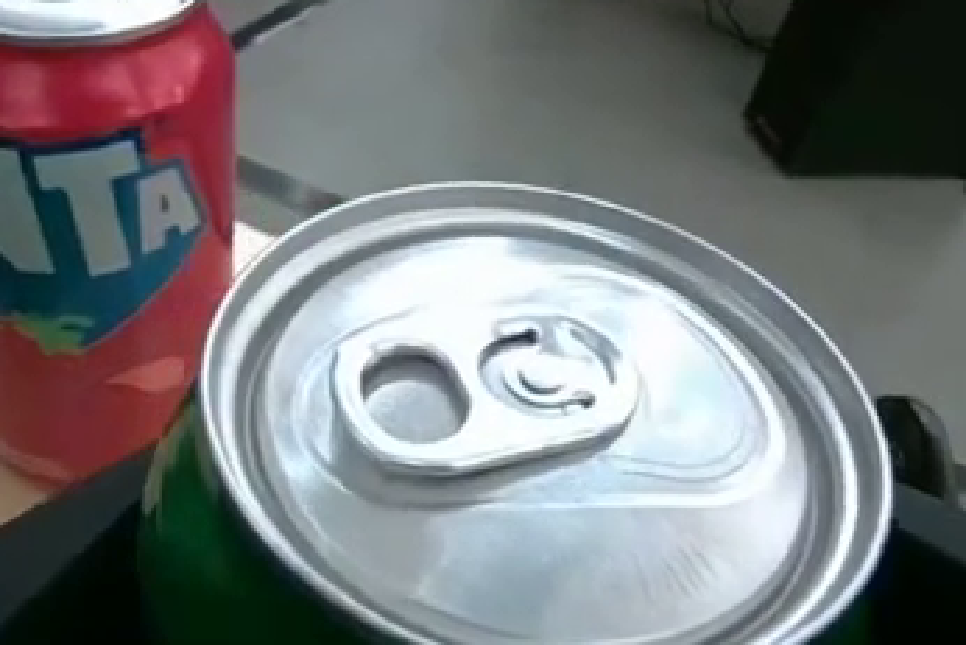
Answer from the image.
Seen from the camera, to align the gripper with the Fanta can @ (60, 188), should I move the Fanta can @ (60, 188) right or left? Right
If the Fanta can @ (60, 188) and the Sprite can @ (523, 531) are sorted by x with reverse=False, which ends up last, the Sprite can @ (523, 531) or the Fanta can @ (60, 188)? The Sprite can
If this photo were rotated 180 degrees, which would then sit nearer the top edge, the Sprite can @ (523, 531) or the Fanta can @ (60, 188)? The Sprite can
